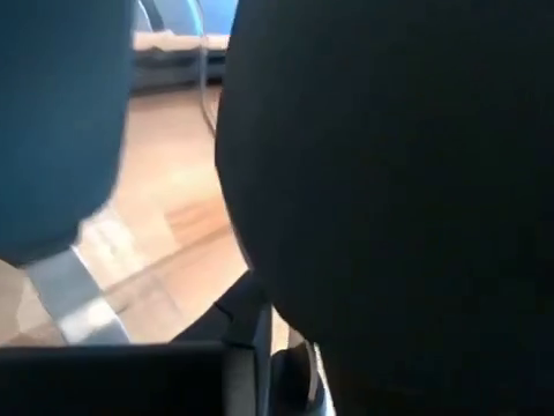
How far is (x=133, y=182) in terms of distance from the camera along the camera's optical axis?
0.670ft

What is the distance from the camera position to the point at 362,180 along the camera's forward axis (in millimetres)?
51

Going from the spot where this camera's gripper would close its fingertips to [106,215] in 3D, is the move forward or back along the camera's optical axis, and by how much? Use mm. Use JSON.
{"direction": "forward", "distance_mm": 79}

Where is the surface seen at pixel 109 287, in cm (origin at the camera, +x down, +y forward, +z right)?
(3.8, 17.7, -8.1)

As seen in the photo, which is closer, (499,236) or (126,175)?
(499,236)

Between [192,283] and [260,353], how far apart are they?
158mm

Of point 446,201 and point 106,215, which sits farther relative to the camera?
point 106,215

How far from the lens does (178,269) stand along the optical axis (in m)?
0.207

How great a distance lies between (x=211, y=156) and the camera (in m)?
0.253

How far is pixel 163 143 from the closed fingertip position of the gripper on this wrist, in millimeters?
152

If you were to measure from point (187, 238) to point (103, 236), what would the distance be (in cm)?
4.9

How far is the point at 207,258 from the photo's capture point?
22.4 centimetres

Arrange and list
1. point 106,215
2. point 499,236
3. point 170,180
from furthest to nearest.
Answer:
point 170,180, point 106,215, point 499,236

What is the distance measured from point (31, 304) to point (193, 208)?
3.97 inches

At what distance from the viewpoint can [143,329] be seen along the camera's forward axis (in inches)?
7.16

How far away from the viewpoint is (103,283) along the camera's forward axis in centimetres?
17.5

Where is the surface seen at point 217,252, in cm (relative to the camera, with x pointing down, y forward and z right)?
(2.8, 23.0, -3.7)

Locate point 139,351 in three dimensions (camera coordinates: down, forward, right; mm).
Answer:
(14, 35, -13)

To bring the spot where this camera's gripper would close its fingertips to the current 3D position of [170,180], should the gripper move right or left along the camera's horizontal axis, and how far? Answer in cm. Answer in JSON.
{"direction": "left", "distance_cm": 7.0}

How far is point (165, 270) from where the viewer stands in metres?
0.201

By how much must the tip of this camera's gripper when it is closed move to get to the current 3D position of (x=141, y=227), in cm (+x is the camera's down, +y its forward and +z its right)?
(-1.0, 8.9, -7.9)

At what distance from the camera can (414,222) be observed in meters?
0.049

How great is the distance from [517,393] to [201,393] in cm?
3.2

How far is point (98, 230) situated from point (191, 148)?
0.084m

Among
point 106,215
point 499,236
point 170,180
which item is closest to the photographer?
point 499,236

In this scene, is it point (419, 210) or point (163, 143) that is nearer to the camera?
point (419, 210)

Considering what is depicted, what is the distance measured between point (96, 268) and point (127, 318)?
1.12 inches
